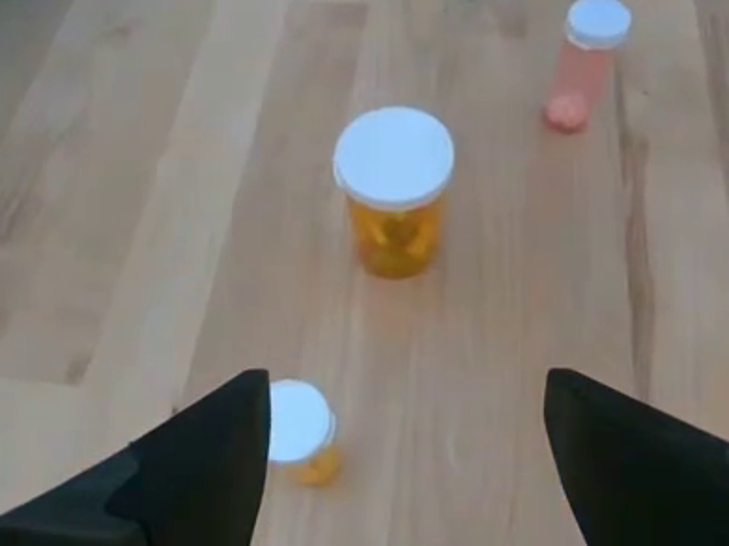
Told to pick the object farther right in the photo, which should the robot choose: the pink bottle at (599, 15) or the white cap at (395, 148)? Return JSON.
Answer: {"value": "the pink bottle"}
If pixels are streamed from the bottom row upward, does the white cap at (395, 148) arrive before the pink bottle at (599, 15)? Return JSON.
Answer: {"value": "yes"}
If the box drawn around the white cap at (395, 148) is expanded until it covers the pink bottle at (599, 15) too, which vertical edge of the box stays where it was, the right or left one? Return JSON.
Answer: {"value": "left"}
